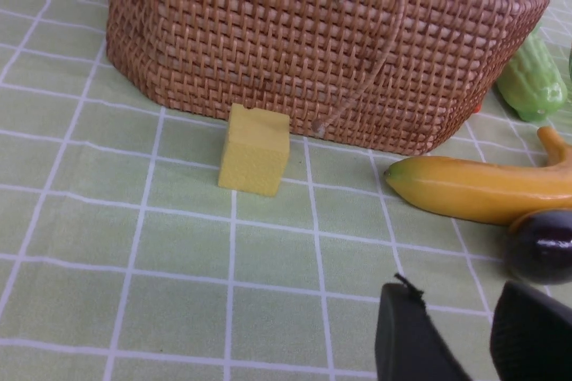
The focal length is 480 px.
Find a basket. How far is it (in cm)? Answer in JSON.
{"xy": [379, 69], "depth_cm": 27.5}
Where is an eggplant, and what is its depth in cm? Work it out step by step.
Location: (555, 253)
Endpoints: (553, 209), (558, 284)
Apparent span = √((558 − 553)² + (284 − 209)²) = 75 px
Actual span ≈ 4.0 cm
Distance from the camera = focal length × actual span ÷ apparent span = 480 × 4.0 ÷ 75 = 25.6 cm
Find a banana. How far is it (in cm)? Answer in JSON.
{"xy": [466, 189], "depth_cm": 28.0}
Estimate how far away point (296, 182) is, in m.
0.29
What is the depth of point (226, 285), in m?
0.22
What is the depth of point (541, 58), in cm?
40.7
